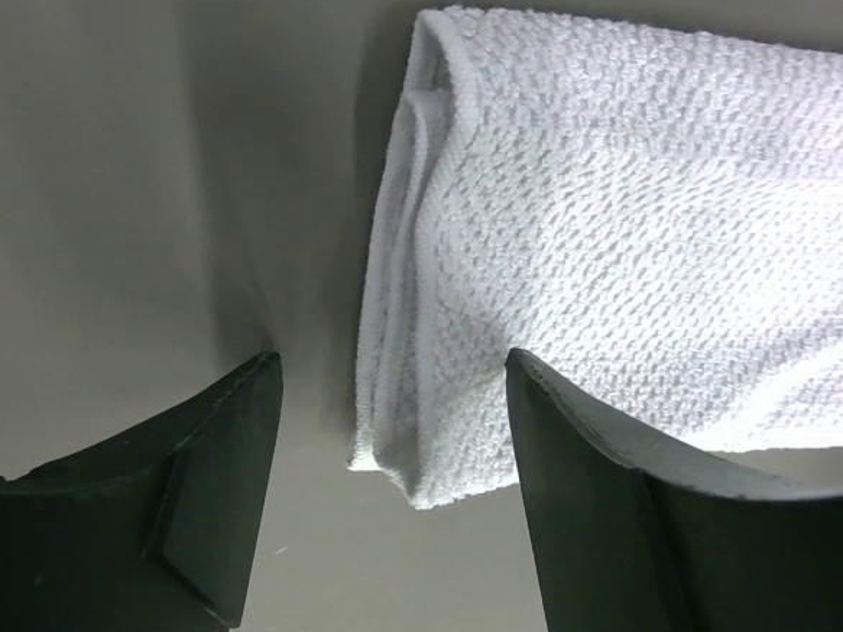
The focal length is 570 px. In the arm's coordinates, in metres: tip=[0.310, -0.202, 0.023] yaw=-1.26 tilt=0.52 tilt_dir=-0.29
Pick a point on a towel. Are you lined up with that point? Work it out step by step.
Towel: pixel (609, 200)
Going straight down, the gripper lands at: (391, 364)
Gap right in the image ≈ 0.055 m
Gap up in the image ≈ 0.041 m
Image right, in the arm's axes = (cos(yaw), sin(yaw)) = (cos(-1.26), sin(-1.26)) = (0.306, -0.952)
Image up, in the arm's axes = (-sin(yaw), cos(yaw)) = (0.952, 0.306)
Move = gap right × image right + gap up × image up = 0.055 × (0.306, -0.952) + 0.041 × (0.952, 0.306) = (0.056, -0.040) m
Goal = tip + move = (0.310, -0.202) + (0.056, -0.040) = (0.366, -0.242) m
Distance to move = √(0.056² + (-0.040)²) = 0.069 m
Lined up (within 0.02 m)? 0.069 ≥ 0.02, so no
